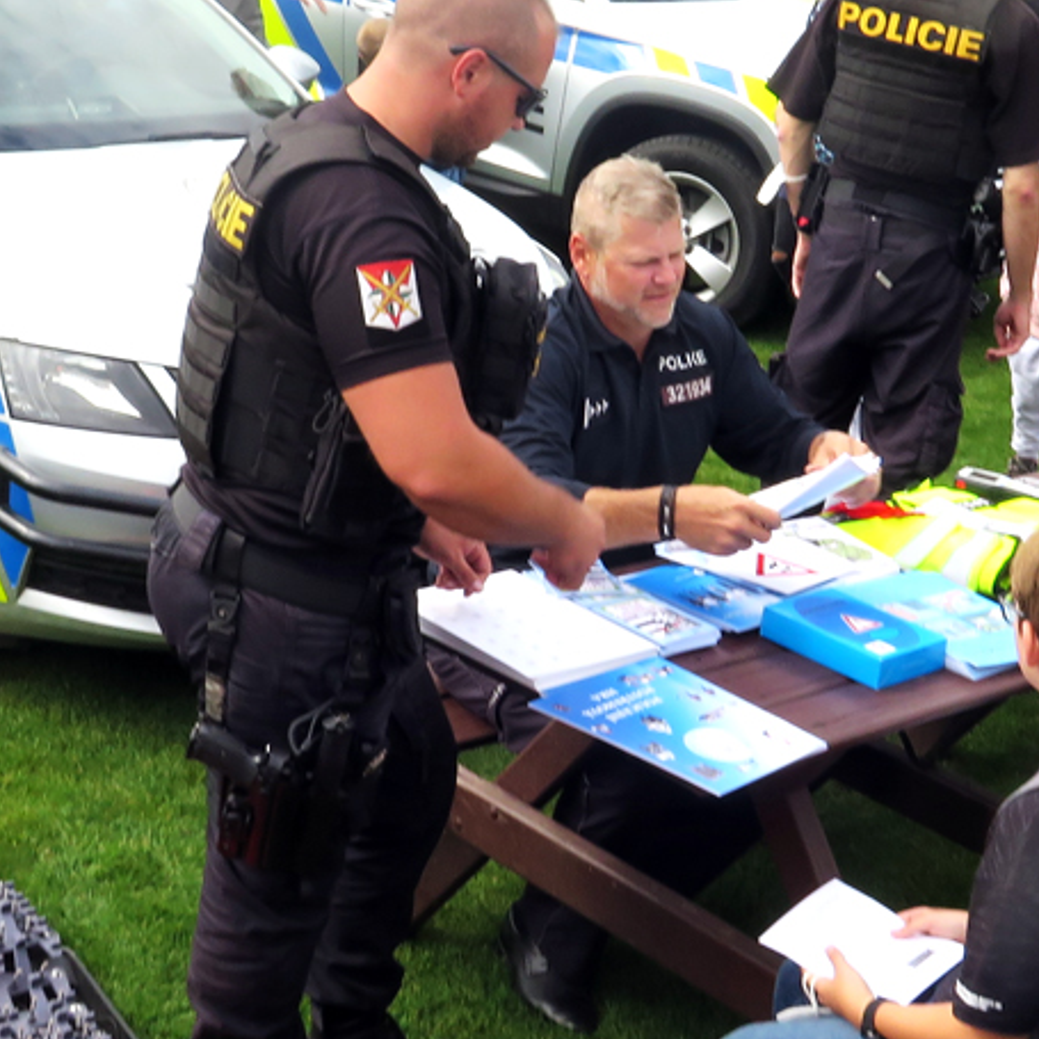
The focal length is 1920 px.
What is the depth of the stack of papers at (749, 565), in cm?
368.8
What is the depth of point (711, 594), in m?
3.564
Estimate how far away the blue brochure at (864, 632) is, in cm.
336.5
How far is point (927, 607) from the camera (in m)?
3.564
